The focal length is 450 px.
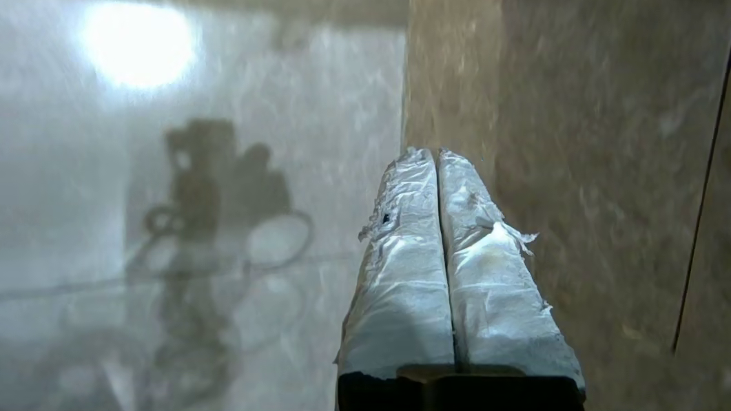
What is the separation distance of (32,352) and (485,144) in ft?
1.867

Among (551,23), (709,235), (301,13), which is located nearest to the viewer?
(709,235)

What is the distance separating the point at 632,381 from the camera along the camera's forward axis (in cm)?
33.7

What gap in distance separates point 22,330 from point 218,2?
0.436 meters

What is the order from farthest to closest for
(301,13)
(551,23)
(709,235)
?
(301,13) → (551,23) → (709,235)

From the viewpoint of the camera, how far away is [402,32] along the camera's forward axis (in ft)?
2.010

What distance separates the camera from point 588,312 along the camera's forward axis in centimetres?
37.1

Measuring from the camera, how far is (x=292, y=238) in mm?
627

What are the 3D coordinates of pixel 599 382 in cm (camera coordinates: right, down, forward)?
(19.9, 15.0, 36.7)

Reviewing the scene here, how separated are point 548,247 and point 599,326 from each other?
82mm

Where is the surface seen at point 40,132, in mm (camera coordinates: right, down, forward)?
(-344, -78, 491)

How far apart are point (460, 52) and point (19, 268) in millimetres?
551

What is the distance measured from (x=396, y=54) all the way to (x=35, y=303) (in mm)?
535

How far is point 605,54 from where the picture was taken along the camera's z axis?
334 mm

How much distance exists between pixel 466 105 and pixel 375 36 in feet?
0.603

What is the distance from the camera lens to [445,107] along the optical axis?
21.38 inches

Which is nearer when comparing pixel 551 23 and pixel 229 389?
pixel 551 23

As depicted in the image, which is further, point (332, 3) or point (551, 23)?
point (332, 3)

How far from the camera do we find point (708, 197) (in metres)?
0.273

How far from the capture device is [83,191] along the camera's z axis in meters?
0.519

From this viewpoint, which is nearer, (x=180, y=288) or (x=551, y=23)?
(x=551, y=23)

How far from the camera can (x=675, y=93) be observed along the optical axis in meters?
0.287

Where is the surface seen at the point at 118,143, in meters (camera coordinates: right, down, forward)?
(-0.280, -0.071, 0.520)
